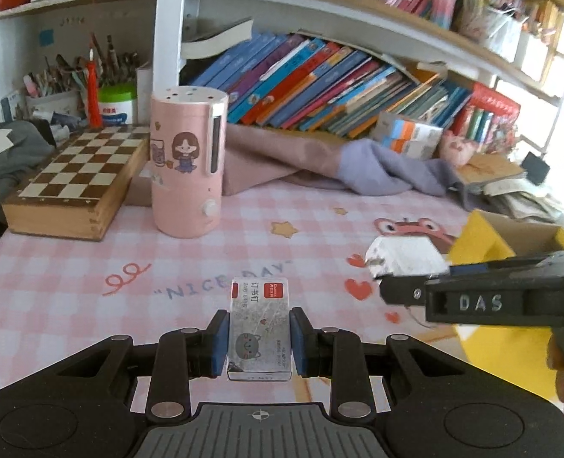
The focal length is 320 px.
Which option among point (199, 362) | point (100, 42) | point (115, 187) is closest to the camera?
point (199, 362)

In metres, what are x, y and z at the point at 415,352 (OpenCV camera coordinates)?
(0.040, 0.036, 0.084)

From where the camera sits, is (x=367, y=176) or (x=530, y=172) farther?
(x=530, y=172)

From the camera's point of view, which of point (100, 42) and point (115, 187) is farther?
point (100, 42)

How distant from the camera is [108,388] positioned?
0.196ft

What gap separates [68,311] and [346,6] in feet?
2.091

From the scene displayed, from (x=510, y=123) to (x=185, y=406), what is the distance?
3.011 ft

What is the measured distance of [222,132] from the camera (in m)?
0.318

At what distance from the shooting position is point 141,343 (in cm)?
24.7

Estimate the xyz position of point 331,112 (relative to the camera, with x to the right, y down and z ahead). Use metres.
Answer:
(0.103, -0.237, 0.615)

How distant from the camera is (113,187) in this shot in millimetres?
355

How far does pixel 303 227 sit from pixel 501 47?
22.37 inches

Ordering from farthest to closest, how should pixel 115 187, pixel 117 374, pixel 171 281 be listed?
pixel 115 187 → pixel 171 281 → pixel 117 374

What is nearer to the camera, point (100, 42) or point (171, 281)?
point (171, 281)

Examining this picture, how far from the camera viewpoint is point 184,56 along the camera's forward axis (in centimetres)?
45.4

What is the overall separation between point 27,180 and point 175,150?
0.784ft

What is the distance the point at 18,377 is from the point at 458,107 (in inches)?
35.30

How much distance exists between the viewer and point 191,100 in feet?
0.937

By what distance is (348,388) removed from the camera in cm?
6.7

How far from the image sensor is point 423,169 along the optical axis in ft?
1.988

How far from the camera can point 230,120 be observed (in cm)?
58.6

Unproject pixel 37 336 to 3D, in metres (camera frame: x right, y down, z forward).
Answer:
(-0.225, 0.098, 0.218)

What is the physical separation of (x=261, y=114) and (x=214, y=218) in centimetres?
29.9
